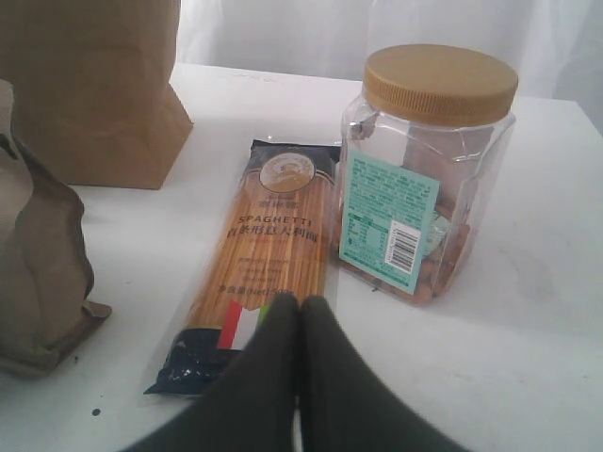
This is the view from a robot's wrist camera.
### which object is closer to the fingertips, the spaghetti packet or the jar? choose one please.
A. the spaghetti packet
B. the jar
B

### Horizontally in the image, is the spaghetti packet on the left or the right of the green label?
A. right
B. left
B

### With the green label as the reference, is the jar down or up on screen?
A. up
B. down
A

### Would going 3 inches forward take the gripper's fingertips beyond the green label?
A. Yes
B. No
B

